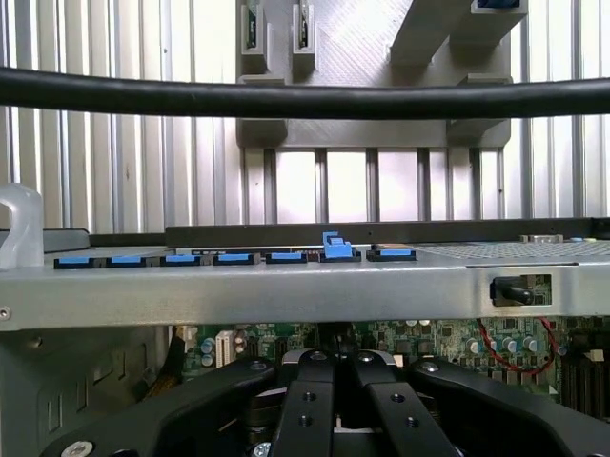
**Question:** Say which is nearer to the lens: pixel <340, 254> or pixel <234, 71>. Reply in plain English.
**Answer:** Of pixel <234, 71> and pixel <340, 254>, the one nearer the lens is pixel <340, 254>.

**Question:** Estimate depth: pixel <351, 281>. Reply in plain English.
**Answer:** Along the camera's viewing axis, pixel <351, 281> is 11.8 centimeters out.

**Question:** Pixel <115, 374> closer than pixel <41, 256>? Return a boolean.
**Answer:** False

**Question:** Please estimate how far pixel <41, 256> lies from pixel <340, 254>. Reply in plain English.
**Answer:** A string stretched from pixel <41, 256> to pixel <340, 254> would measure 12.3 centimeters.

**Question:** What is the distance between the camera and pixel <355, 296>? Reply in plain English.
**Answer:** Measured from the camera, pixel <355, 296> is 11.8 centimeters away.

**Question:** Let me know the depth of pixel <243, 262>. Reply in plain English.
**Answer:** From the viewpoint of this photo, pixel <243, 262> is 13.9 centimeters away.

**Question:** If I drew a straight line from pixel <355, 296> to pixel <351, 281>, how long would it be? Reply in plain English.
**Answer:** Pixel <351, 281> lies at a distance from pixel <355, 296> of about 0.5 centimeters.

